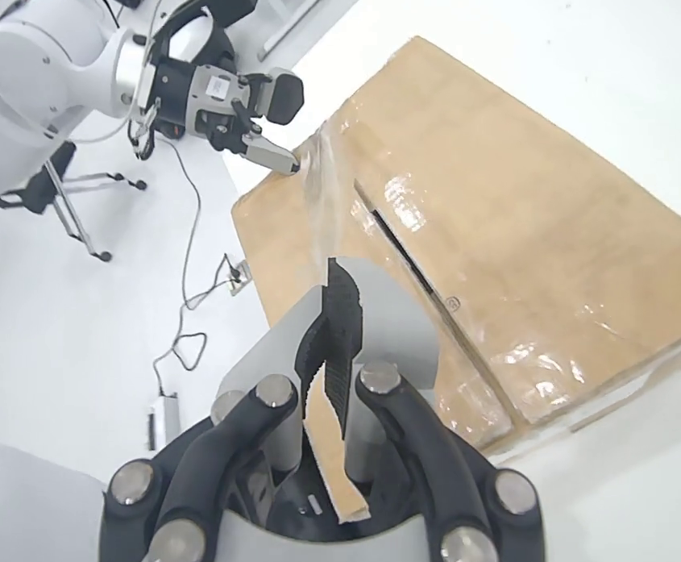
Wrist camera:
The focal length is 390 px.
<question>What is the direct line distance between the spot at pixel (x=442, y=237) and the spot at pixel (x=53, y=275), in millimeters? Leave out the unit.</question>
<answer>3005</answer>
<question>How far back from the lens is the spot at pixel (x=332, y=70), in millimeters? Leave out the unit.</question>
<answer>670</answer>
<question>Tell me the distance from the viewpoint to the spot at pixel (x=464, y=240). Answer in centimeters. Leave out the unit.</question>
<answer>24.2</answer>
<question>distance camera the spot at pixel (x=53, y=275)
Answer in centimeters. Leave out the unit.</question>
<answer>249.6</answer>
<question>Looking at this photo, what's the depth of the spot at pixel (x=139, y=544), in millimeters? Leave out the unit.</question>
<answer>59</answer>
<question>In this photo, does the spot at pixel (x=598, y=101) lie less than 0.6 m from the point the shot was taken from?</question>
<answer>Yes.</answer>
